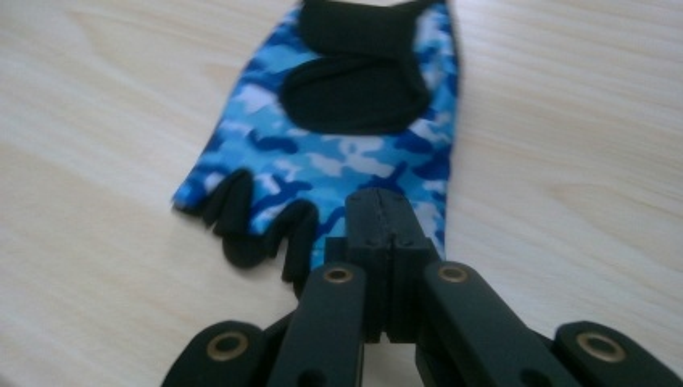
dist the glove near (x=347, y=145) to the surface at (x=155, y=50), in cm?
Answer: 11.3 centimetres
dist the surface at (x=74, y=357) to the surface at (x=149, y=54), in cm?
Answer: 12.8 centimetres
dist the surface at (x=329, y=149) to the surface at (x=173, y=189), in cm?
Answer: 6.4 centimetres
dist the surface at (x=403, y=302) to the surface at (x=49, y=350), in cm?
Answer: 11.7 centimetres
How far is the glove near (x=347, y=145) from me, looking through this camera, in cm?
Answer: 11.5 centimetres
